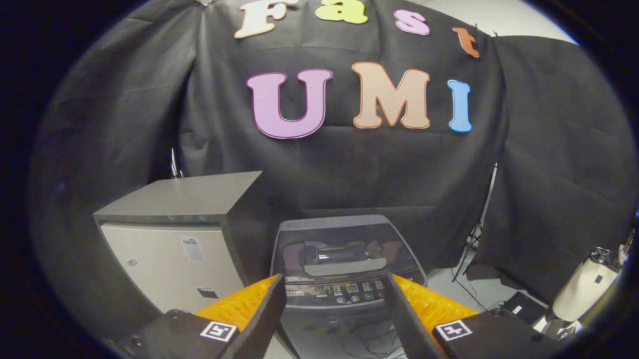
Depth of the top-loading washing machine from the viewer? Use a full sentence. The estimated depth of the top-loading washing machine from the camera is 366mm.
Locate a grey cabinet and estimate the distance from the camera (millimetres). [183, 240], 272mm
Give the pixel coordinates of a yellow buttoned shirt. I'd need a view that shows the yellow buttoned shirt, and this one doesn't.
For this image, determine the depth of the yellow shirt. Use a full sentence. There isn't a yellow shirt in this view.
